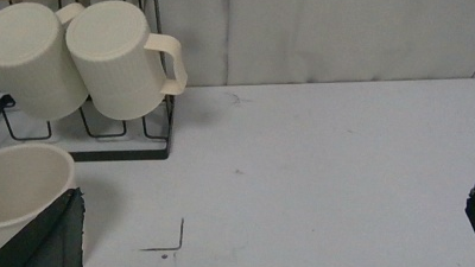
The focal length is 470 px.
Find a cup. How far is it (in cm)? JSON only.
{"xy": [114, 49], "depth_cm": 41.5}
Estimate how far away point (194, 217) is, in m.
0.442
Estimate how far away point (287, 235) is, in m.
0.421
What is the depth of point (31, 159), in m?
0.395
